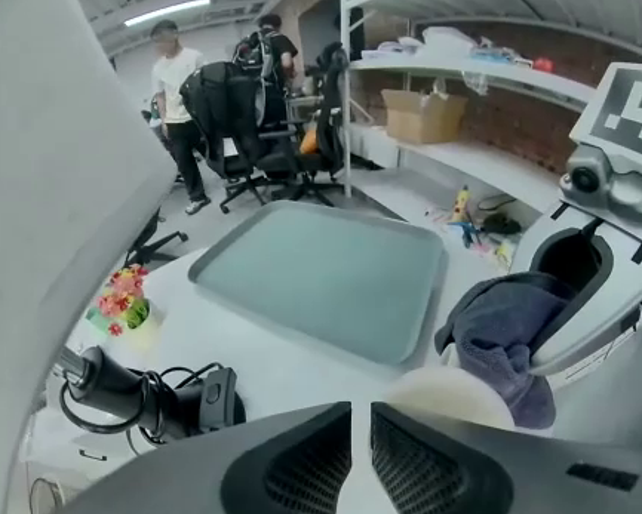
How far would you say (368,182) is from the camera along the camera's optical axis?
1785 millimetres

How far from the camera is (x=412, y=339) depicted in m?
0.20

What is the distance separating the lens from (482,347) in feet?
0.29

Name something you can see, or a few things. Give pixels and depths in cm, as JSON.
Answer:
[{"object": "white bench", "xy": [260, 360], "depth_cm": 22.1}]

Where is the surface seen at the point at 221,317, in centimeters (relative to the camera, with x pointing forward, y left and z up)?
(27.3, 12.8, -7.3)

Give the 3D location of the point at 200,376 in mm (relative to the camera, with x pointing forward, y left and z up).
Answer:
(209, 132, -121)

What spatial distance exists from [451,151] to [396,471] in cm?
126.1

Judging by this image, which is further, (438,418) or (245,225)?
(245,225)

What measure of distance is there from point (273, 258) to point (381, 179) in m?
1.69

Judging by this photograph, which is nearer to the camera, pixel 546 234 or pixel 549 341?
pixel 549 341

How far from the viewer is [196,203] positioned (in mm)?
2141

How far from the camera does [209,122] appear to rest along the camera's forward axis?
1.45m

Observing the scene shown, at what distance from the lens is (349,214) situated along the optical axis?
0.40 metres

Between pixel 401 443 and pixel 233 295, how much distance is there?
10.95 inches

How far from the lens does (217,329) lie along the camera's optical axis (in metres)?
0.26

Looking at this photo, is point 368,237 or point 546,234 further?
point 368,237

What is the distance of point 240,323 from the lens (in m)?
0.26

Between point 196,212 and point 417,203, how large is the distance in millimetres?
1948
